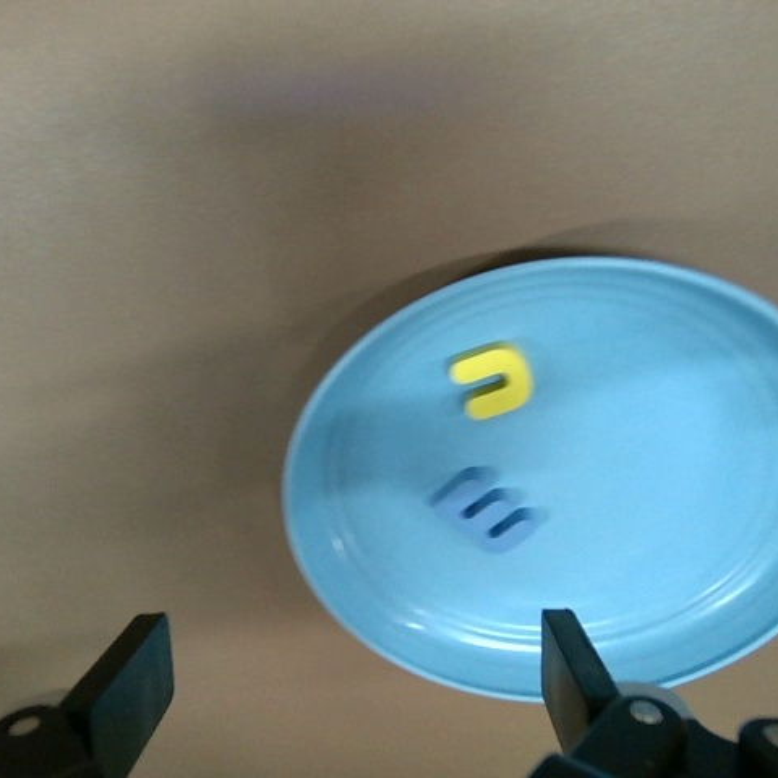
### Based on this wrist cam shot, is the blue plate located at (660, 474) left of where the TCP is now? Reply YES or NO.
NO

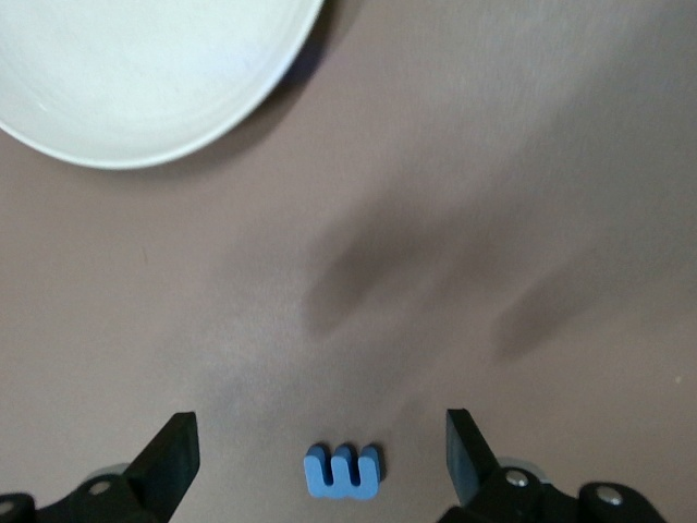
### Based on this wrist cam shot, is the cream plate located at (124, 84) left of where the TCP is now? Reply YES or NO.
YES

